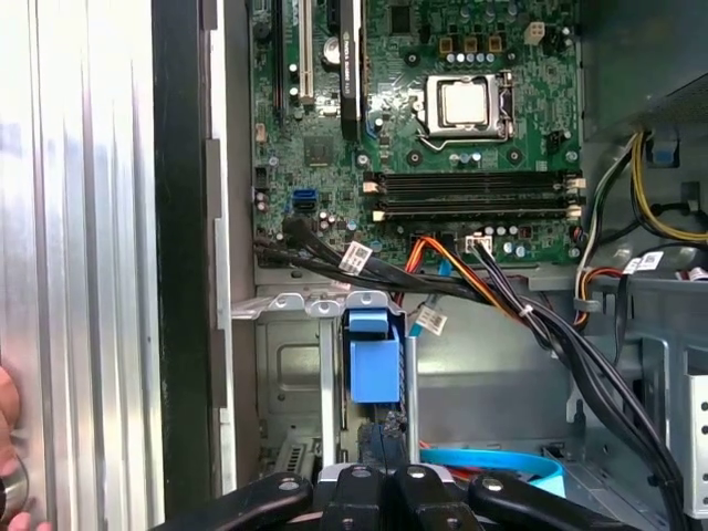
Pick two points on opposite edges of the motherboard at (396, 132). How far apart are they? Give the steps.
True size ≈ 24.5 cm
Endpoints: (254, 132), (579, 132)
Size in pixels = 579 − 254 = 325 px
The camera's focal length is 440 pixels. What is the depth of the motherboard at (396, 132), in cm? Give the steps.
Depth = focal length × true size / size in pixels = 440 × 24.5 / 325 = 33.2 cm
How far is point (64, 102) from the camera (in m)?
0.341
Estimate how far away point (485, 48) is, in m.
0.327
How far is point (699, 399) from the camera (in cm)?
18.3
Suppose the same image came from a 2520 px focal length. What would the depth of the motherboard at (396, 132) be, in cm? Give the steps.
Depth = focal length × true size / size in pixels = 2520 × 24.5 / 325 = 190.0 cm
